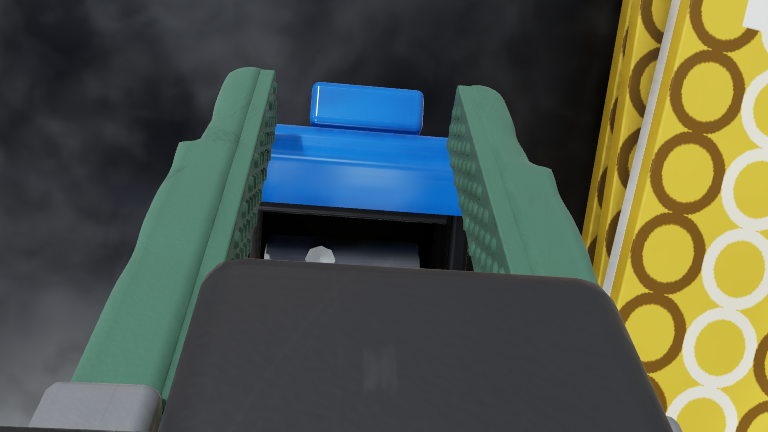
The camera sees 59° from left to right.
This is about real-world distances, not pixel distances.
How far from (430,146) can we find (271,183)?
0.052m

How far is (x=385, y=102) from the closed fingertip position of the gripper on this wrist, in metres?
0.016

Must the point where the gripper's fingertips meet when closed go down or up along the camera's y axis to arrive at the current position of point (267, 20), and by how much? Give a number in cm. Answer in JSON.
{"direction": "up", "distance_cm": 5.3}

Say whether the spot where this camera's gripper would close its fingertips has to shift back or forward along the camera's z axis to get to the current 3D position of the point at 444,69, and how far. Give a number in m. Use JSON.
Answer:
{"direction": "forward", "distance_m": 0.118}

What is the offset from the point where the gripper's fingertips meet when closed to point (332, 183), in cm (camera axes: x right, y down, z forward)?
(-1.0, 1.7, 3.4)

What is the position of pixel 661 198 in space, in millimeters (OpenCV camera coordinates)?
(101, -6, 249)

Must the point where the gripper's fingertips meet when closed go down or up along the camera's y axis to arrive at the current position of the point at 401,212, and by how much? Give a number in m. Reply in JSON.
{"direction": "down", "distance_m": 0.025}

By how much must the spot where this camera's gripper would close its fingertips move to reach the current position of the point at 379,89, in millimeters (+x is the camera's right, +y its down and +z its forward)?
(4, -8, 16)

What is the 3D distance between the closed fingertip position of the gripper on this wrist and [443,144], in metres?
0.026

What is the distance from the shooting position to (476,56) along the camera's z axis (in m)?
0.285

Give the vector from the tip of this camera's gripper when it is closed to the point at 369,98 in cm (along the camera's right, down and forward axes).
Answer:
(0.1, -0.5, 1.5)

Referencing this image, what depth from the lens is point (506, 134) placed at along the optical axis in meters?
0.144

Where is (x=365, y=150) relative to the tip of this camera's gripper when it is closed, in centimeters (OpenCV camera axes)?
(0.0, 0.9, 1.2)

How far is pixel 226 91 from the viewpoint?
147 mm

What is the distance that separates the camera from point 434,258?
27.5 centimetres

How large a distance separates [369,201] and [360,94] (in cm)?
4.8

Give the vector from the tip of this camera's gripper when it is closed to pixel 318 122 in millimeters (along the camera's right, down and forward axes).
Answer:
(-12, 2, 13)

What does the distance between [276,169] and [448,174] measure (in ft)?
0.154

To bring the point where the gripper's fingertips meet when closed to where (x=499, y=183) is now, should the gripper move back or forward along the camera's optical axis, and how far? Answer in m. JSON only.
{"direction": "back", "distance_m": 0.040}

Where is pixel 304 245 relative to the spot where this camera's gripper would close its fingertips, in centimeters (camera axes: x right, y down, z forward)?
(-2.5, 3.7, 8.7)
